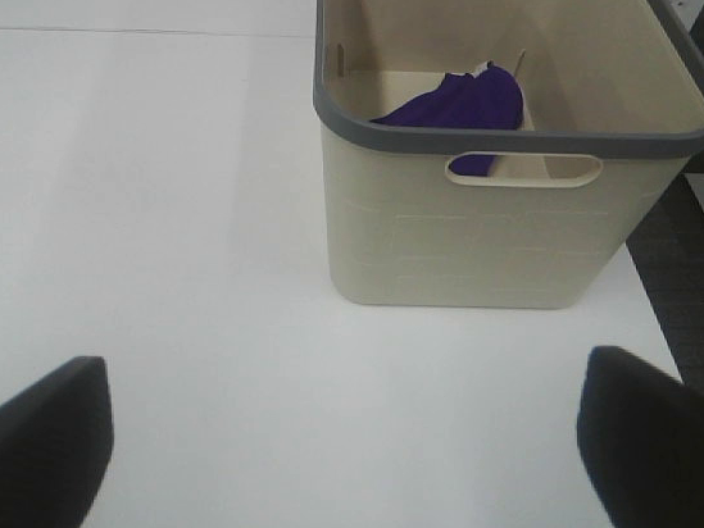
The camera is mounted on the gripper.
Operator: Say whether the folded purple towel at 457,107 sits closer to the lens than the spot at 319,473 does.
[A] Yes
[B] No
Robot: [B]
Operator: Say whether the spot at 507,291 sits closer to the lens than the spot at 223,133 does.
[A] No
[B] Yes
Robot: [B]
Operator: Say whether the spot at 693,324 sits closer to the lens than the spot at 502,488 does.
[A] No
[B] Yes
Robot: [A]
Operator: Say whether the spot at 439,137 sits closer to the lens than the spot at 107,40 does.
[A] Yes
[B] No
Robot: [A]
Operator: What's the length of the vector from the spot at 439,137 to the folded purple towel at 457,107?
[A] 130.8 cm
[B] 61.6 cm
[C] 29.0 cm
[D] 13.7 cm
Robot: [C]
